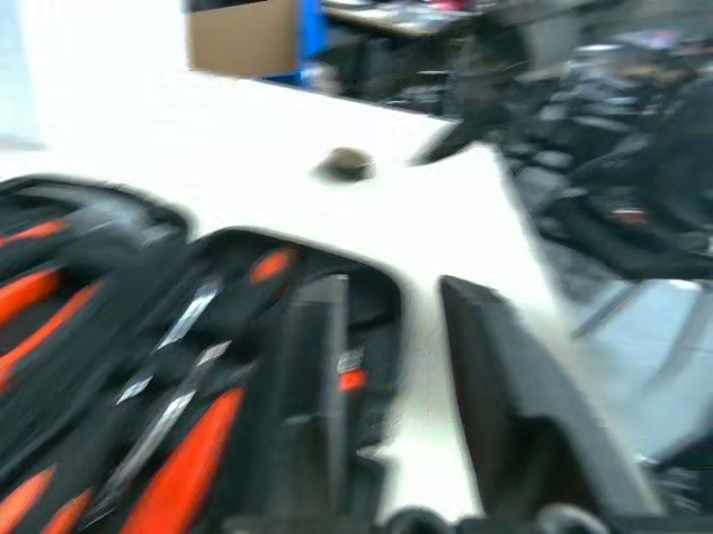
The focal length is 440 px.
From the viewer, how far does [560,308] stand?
328 millimetres

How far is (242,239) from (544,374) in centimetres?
24.3

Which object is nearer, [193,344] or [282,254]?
[193,344]

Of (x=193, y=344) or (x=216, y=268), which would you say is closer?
(x=193, y=344)

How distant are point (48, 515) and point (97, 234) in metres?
0.155

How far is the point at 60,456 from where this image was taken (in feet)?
0.513

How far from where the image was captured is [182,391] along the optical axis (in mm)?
190

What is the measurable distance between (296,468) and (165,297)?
19.1cm

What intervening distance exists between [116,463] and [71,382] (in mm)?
40

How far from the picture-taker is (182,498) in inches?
6.06

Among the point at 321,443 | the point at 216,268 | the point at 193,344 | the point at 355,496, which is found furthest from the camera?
the point at 216,268

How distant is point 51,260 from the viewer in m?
0.225

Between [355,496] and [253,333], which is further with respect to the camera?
[253,333]

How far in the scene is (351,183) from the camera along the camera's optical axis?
43.0 centimetres

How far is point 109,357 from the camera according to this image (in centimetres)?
19.3

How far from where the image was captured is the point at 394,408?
22.3 cm

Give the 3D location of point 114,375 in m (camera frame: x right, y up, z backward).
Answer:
(-0.104, -0.046, -0.187)

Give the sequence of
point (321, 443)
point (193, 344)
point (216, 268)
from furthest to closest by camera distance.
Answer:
point (216, 268)
point (193, 344)
point (321, 443)

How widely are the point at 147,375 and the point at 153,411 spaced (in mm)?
18

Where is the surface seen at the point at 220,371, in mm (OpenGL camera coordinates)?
(-62, -47, -201)

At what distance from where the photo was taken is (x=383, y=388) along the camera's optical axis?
214mm

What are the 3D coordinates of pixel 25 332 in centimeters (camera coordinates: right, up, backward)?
(-14.9, -2.9, -19.6)

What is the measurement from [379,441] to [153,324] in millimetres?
122
